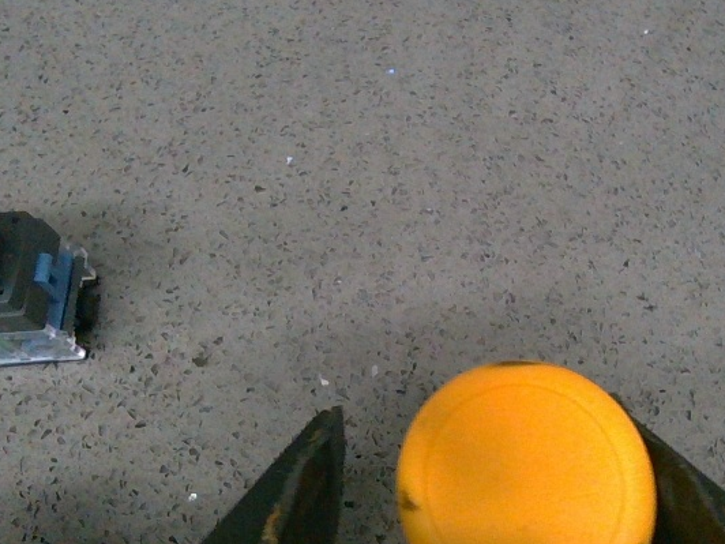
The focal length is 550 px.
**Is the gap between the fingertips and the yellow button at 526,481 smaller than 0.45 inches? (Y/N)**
N

